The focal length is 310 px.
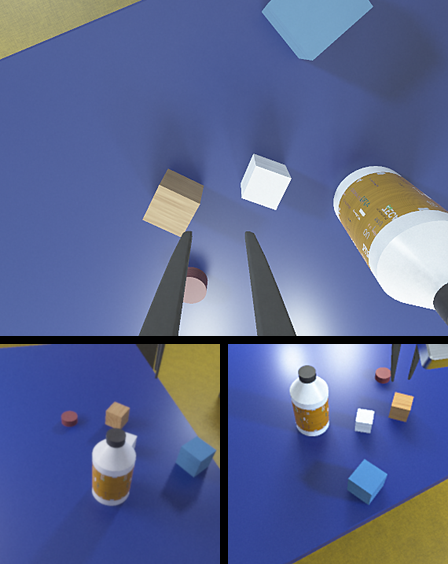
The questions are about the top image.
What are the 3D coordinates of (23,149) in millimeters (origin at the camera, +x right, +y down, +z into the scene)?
(-193, -17, 294)

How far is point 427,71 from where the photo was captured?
0.26 meters

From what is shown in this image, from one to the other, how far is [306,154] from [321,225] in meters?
0.08

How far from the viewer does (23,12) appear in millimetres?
904

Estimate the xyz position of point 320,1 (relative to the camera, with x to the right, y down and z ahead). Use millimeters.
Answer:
(62, -107, 202)

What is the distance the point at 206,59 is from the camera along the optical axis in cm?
26.1

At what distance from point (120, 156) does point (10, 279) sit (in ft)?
0.69

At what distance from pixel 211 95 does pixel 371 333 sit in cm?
32.8

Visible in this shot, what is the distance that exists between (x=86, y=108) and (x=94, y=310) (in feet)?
0.79

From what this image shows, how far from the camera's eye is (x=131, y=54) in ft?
0.85

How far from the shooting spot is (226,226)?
31.8cm

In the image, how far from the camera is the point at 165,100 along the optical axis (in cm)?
27.4

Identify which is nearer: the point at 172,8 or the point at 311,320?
the point at 172,8

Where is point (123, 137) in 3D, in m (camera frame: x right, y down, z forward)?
(-0.094, -0.028, 0.287)

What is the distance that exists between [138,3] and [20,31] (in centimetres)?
91.2

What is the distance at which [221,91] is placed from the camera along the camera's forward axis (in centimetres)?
27.0

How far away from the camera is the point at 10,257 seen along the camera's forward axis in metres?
0.34

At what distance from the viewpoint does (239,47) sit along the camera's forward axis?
0.843 feet

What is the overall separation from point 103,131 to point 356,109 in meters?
0.23
